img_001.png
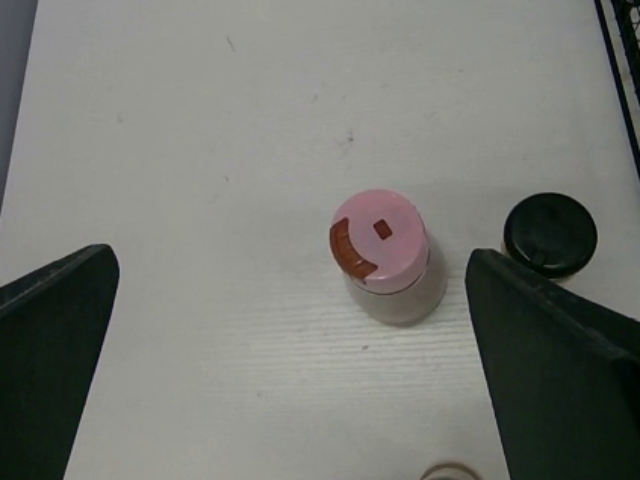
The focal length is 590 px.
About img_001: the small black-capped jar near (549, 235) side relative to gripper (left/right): right
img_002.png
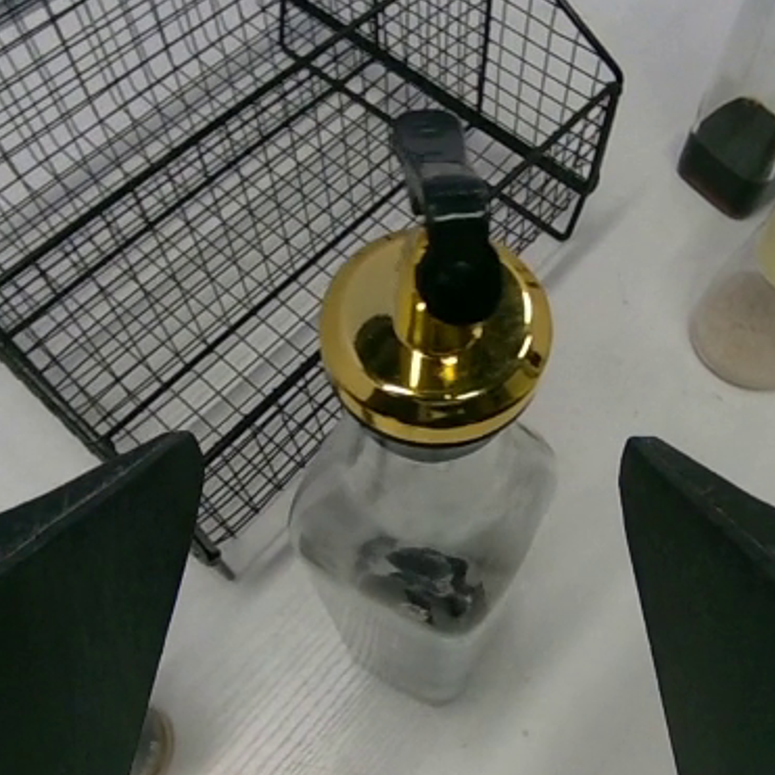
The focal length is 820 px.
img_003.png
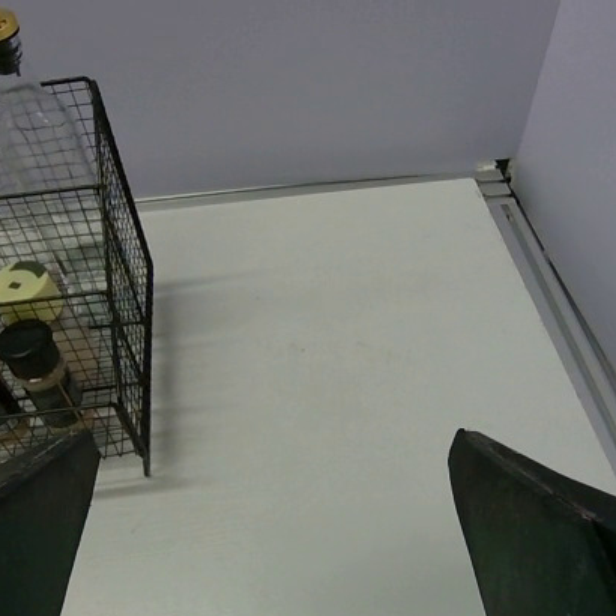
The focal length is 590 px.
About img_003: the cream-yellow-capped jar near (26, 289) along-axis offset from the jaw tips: 0.250 metres
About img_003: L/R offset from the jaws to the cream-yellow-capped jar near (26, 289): left 0.186 metres
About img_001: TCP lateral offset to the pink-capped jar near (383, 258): right 0.038 metres
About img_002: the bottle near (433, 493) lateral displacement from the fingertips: right 0.004 metres
